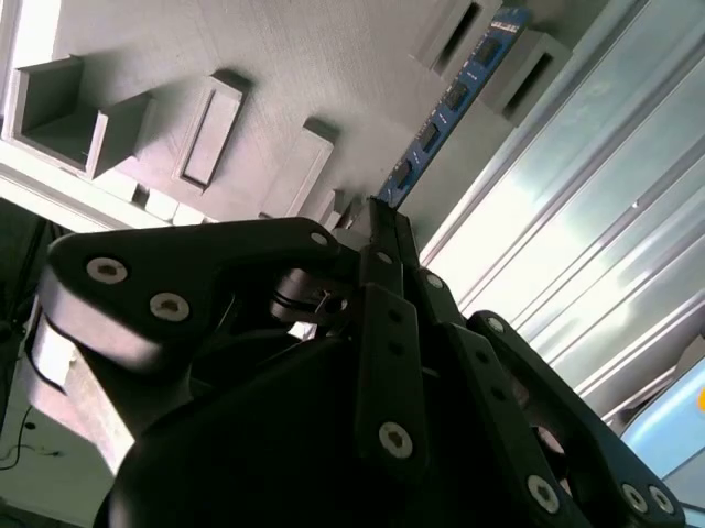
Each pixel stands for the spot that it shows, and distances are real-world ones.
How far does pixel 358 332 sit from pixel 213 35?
0.551 feet

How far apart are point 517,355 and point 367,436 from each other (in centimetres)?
6.5

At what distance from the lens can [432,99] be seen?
20.5 cm

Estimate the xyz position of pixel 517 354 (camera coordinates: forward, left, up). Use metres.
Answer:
(0.116, -0.044, -0.025)

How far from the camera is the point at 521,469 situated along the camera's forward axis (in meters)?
0.071

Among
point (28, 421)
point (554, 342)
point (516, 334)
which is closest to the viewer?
point (516, 334)

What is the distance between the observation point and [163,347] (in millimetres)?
69

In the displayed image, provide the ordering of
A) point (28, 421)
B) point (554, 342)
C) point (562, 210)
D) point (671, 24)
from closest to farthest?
point (671, 24) → point (562, 210) → point (554, 342) → point (28, 421)

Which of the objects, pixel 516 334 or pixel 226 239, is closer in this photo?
pixel 226 239

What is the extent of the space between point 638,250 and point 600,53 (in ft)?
0.378

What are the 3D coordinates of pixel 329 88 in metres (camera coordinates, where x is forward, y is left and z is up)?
(0.204, 0.010, 0.081)

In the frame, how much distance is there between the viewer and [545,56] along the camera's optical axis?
178 mm

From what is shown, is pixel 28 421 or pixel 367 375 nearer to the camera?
pixel 367 375

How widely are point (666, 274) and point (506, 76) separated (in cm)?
16.6

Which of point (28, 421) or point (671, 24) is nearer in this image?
point (671, 24)

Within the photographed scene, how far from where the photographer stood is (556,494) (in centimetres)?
7.0

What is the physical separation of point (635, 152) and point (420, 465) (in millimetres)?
223

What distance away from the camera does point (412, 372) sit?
8.4 cm

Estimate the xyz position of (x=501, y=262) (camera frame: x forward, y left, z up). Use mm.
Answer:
(257, -89, -1)

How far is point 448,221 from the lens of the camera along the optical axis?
0.245m

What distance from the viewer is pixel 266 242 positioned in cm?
10.4

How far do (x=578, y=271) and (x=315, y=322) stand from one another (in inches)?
8.06

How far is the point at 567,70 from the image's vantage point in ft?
0.662
